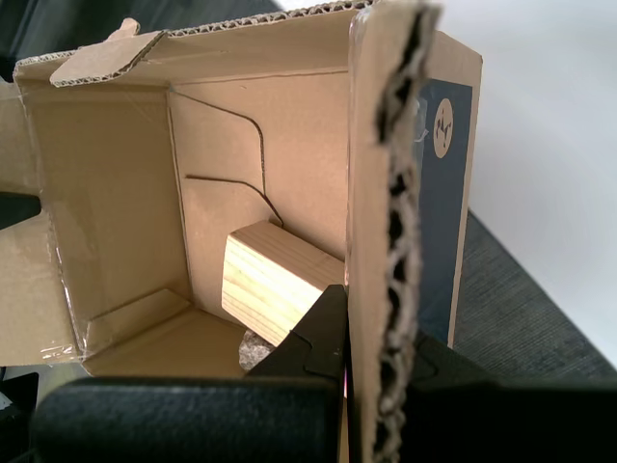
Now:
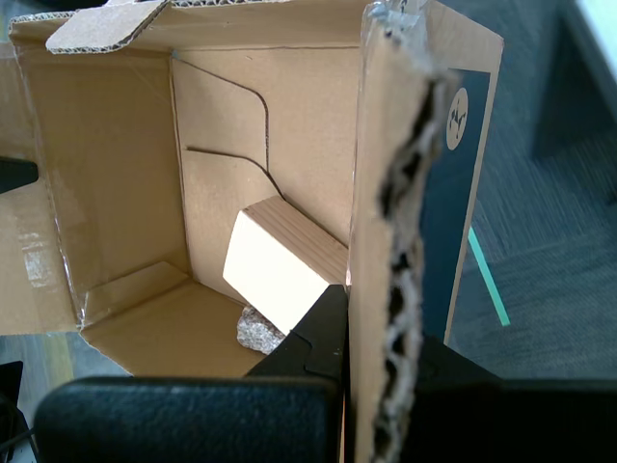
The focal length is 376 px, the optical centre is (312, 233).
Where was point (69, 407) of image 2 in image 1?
on the gripper
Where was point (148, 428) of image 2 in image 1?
on the gripper
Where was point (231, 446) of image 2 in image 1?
on the gripper
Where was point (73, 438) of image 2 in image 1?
on the gripper
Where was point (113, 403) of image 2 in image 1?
on the gripper
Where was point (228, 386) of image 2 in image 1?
on the gripper
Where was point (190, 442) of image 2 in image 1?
on the gripper
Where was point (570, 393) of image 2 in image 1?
on the gripper
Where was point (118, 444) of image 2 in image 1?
on the gripper
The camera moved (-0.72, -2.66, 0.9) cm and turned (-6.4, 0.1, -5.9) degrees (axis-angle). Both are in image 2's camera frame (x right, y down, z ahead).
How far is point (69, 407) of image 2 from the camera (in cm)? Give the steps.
Match in image 1: it moves with the camera, so can't triangulate
Estimated depth ≈ 3.4 cm
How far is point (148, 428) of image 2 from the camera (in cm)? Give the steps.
Match in image 1: it moves with the camera, so can't triangulate
Estimated depth ≈ 3.5 cm
